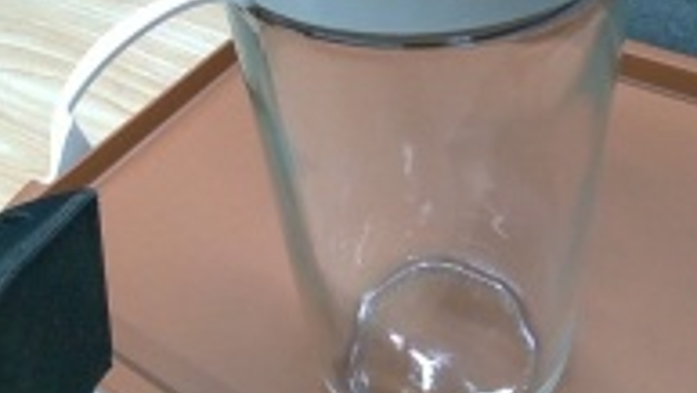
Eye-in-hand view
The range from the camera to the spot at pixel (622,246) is 207 millimetres.
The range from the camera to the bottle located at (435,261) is 130 millimetres.
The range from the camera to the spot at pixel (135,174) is 247 millimetres.
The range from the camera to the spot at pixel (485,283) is 136 millimetres.
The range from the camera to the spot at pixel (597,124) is 125 millimetres.
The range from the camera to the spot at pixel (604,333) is 190 millimetres.
